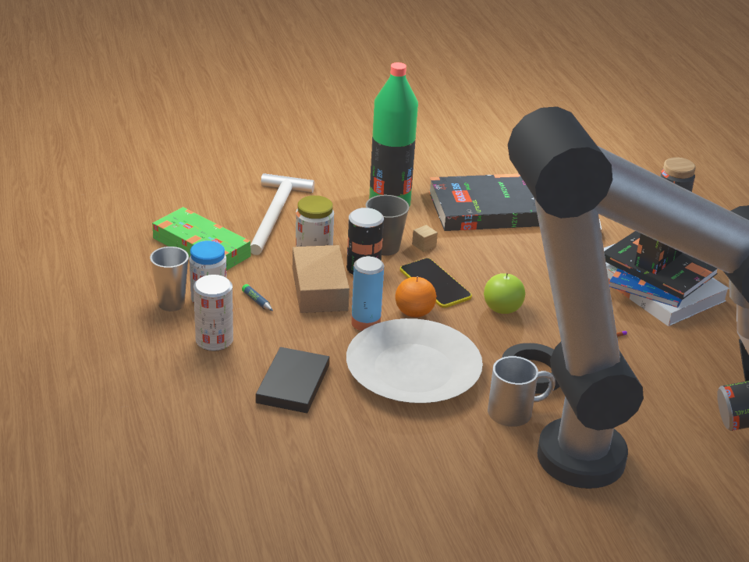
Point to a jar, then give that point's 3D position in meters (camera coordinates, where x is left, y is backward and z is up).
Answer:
(314, 222), at (0.115, -2.459, 0.113)

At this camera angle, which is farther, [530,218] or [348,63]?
[348,63]

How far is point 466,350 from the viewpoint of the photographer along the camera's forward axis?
2.250 meters

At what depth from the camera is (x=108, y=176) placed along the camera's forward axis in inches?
107.18

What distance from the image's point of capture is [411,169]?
2.623 m

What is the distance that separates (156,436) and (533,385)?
613mm

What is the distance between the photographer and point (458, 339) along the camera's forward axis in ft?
7.454

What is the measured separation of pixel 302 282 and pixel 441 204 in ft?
1.391

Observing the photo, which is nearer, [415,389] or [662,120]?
[415,389]

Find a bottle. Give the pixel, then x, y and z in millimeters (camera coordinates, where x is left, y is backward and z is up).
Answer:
[394, 137], at (-40, -2555, 285)

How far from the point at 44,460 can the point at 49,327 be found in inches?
13.81

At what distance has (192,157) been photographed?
2.807m

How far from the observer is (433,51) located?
332.9 cm

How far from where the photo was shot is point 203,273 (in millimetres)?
2296

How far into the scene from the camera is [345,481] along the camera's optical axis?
198.5 cm

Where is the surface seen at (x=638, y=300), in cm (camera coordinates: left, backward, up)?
(-49.8, -241.6, -3.6)

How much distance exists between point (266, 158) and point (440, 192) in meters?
0.415

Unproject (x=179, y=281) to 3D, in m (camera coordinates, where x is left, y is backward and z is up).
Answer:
(0.350, -2.294, -0.001)

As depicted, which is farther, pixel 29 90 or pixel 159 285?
pixel 29 90
